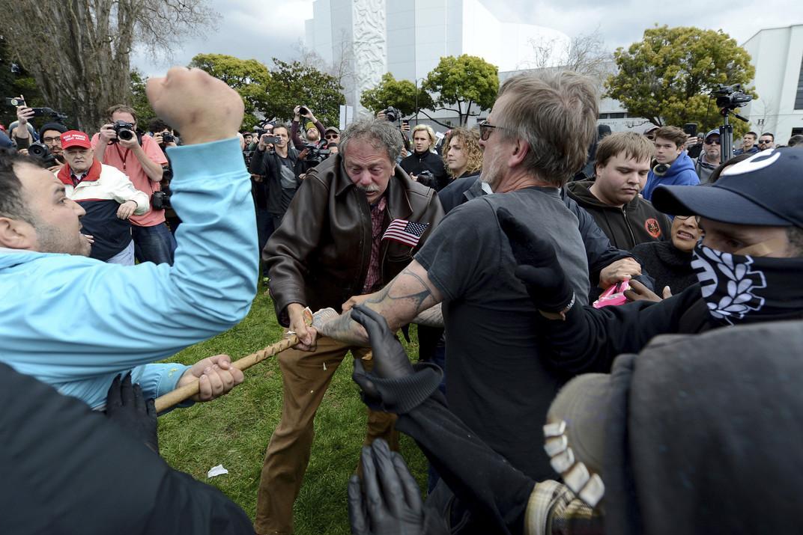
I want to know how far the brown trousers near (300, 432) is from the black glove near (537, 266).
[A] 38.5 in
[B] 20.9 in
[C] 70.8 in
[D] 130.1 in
A
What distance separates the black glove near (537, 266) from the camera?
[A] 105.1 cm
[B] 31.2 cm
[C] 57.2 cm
A
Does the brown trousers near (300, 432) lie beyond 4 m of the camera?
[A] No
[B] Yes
A
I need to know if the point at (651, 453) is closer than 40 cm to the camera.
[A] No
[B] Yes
A
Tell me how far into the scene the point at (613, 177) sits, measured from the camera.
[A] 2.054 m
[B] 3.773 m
A
